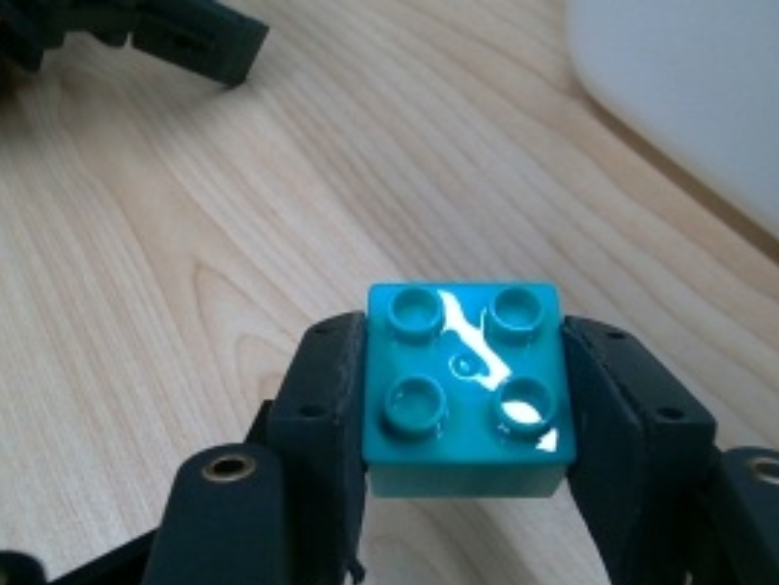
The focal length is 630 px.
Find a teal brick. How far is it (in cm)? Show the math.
Location: (464, 389)
Edges: (469, 285), (469, 496)
Size in pixels = 496 - 285 = 211 px
Actual size ~ 3.6 cm
Depth = focal length * actual size / size in pixels = 630 * 3.6 / 211 = 10.7 cm
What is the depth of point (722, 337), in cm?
15.1
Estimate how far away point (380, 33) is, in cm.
23.3
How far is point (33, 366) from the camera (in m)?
0.172
